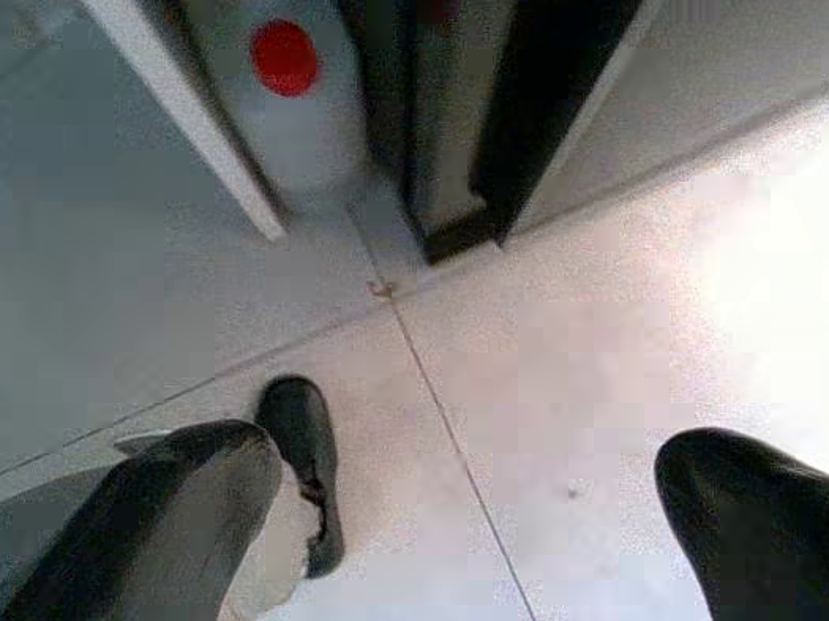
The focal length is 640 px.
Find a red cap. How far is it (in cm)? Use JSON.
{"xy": [291, 78], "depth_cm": 43.0}
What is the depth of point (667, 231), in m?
0.68
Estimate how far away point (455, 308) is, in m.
0.66
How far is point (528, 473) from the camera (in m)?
0.66
